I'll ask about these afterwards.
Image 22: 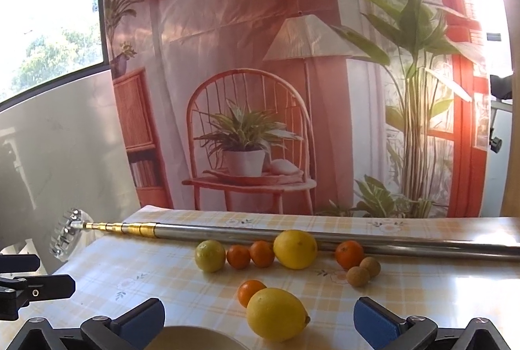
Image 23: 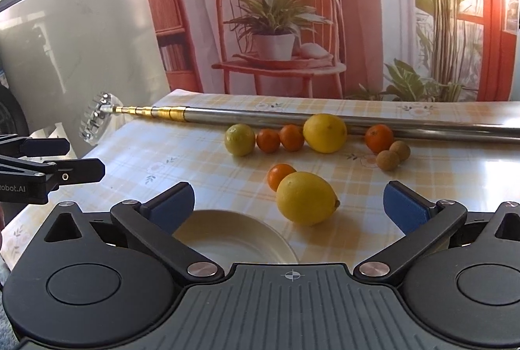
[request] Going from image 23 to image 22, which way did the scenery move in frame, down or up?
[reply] down
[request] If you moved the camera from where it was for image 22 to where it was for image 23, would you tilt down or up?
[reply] down
